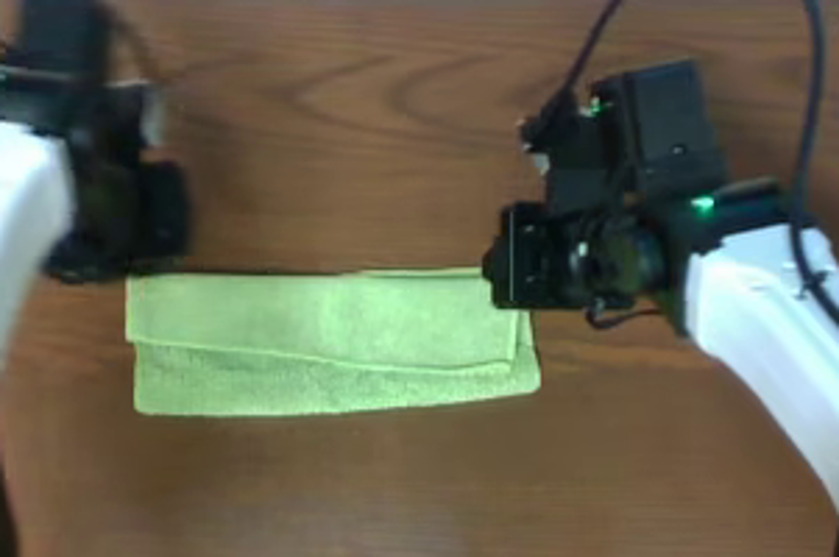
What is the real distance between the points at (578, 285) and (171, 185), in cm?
26.5
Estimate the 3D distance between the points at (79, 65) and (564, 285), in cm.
31.6
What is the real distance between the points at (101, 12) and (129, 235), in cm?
13.5
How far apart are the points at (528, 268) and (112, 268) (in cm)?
26.5
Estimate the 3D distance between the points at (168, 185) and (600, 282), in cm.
27.9
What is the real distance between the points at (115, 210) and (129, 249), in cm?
4.7
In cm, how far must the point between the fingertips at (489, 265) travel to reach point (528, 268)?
10.6
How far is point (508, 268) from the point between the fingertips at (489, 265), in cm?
10.6
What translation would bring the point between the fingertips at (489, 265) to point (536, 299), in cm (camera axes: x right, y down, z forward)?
2.0, 3.5, -10.0
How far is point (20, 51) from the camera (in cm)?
70.2
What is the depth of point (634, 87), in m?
0.691
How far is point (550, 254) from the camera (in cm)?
79.0
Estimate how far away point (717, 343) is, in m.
0.632
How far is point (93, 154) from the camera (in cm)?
67.7
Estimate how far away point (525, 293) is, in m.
0.791
